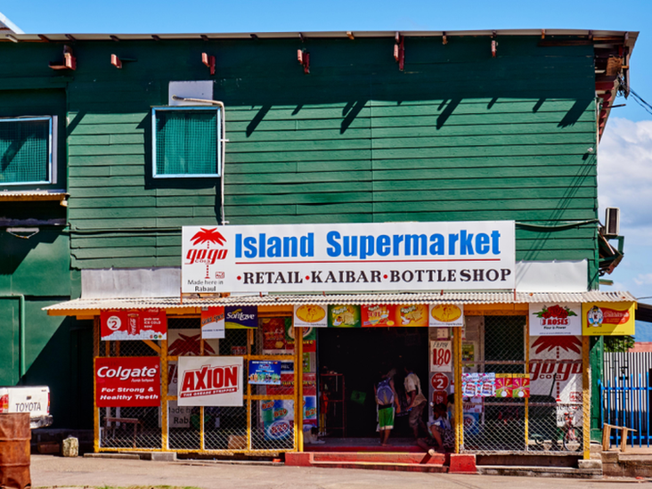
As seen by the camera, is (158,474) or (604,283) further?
(604,283)

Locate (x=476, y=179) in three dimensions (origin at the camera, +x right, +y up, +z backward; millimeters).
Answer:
(3089, 1339, -16284)

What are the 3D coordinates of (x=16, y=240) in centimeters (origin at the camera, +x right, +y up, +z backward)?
(-661, 10, -1734)

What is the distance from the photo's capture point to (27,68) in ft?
57.3

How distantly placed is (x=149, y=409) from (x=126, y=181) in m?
4.83

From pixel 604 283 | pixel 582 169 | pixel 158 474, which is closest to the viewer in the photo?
pixel 158 474

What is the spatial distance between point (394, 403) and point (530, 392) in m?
2.73

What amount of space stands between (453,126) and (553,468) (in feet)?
22.9

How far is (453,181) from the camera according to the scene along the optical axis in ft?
53.5

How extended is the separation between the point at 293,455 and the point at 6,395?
17.3 feet

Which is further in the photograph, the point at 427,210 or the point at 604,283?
the point at 604,283

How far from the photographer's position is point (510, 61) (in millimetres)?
16376

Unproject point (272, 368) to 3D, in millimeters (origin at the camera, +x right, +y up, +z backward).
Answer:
(-1005, -2317, -14974)

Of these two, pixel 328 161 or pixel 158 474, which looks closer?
pixel 158 474

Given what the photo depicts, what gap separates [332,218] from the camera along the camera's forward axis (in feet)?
54.5

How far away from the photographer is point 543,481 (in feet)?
44.2

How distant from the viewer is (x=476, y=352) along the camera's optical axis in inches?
642

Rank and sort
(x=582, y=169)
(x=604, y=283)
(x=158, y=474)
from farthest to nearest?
(x=604, y=283) > (x=582, y=169) > (x=158, y=474)

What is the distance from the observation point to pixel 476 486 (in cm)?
1267

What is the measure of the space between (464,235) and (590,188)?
3.45 meters

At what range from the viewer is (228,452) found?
14877mm

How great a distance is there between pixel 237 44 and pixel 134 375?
719 cm

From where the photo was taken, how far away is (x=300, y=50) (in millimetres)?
16603
